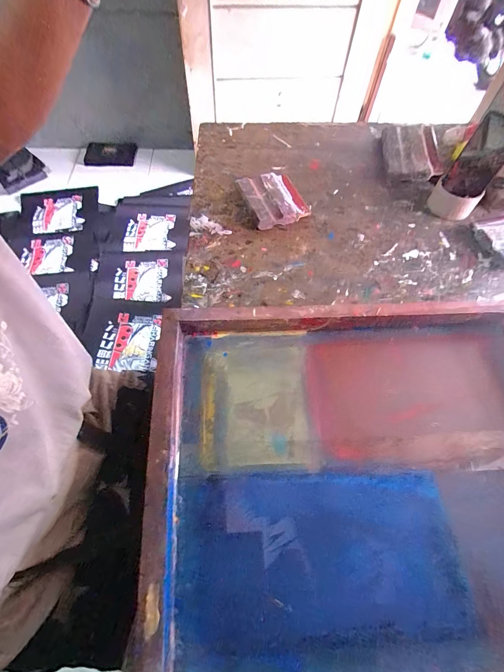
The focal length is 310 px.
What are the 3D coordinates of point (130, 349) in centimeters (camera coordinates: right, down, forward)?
(-45.8, 5.2, 117.9)

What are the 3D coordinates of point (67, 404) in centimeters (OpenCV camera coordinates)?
(-20.9, 7.8, 35.5)

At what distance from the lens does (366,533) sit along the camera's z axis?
0.36 metres

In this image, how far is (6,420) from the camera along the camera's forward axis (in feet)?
0.89

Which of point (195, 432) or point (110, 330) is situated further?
point (110, 330)

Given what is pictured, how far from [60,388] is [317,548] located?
0.34 m

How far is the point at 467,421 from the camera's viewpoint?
0.43 meters

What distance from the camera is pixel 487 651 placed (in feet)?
1.01

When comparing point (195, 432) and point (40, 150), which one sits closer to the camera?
point (195, 432)

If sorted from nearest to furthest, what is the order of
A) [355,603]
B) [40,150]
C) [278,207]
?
1. [355,603]
2. [278,207]
3. [40,150]

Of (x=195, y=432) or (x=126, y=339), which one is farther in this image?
(x=126, y=339)

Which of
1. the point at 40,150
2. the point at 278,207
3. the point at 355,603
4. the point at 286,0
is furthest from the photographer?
the point at 40,150

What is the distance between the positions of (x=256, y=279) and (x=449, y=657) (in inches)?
20.20

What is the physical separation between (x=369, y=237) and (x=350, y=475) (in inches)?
17.08

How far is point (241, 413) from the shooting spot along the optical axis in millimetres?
424

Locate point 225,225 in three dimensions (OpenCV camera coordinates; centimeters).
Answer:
(-5.2, -21.3, 60.5)

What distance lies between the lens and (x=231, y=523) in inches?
14.36

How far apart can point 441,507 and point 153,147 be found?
2.06m

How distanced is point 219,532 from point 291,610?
0.343ft

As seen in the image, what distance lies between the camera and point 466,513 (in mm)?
375

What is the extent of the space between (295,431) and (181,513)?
0.559 feet

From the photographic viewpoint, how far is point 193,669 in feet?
0.98

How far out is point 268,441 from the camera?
0.41 metres
